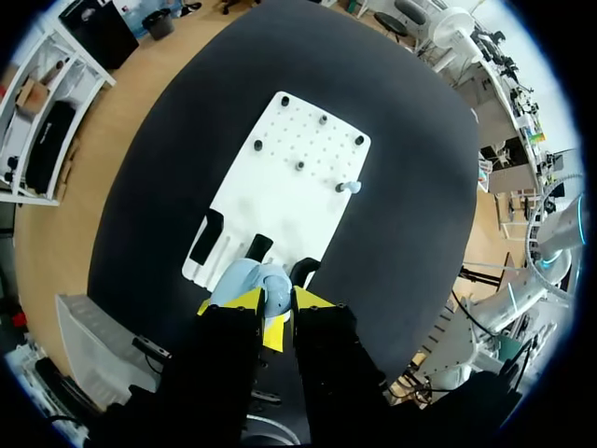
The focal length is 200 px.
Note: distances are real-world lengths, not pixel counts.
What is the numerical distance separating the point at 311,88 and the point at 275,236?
0.235 m

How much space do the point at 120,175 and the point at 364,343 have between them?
48.0 cm

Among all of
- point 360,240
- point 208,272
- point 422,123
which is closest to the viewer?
point 208,272

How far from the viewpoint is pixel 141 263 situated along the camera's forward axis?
0.230 meters

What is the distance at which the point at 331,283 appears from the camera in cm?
25.4

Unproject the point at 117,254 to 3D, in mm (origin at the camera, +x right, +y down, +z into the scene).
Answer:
(-269, 58, 226)

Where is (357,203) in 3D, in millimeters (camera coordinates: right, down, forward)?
(100, -21, 262)

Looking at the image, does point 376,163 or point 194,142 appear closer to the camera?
point 194,142

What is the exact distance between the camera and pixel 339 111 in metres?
0.265

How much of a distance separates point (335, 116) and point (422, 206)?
0.674 feet

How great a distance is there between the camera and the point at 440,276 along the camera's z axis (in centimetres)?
27.8

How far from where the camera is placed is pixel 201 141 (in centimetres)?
24.5

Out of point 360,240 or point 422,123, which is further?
point 422,123

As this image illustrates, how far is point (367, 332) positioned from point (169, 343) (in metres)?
0.319

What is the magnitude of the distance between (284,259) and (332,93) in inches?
10.34

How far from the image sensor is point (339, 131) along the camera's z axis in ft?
0.852

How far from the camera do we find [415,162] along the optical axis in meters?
0.277

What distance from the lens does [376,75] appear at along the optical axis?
0.910ft

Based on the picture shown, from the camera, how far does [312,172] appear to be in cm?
25.3

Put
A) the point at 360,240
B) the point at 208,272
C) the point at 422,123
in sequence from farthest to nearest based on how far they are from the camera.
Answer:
the point at 422,123 → the point at 360,240 → the point at 208,272

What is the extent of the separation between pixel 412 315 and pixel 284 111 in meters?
0.399

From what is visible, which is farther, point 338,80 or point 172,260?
point 338,80

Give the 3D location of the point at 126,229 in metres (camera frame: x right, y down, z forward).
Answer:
(-0.243, 0.017, 0.230)
